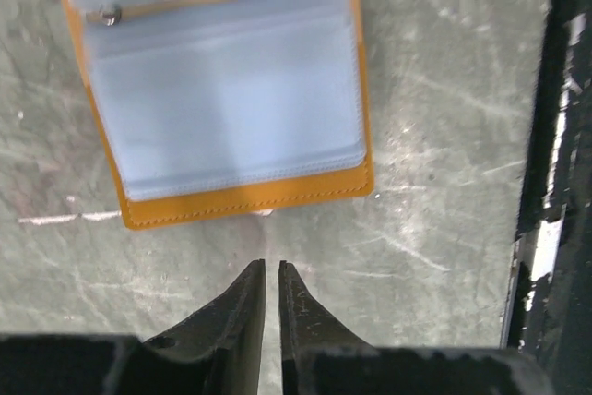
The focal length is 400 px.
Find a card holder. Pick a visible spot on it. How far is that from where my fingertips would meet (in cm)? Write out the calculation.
Where the fingertips would meet: at (272, 270), depth: about 14.9 cm
Card holder: at (225, 83), depth: about 14.3 cm
Forward = object depth - fingertip depth = 14.3 - 14.9 = -0.6 cm
Right of the fingertips: about -1.7 cm
Down from the fingertips: about -6.8 cm
Total distance = sqrt(forward^2 + right^2 + down^2) = sqrt((-0.6)^2 + (-1.7)^2 + (-6.8)^2) = 7.0 cm
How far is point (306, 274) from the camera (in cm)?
18.3
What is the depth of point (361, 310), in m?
0.191
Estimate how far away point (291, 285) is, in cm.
11.3
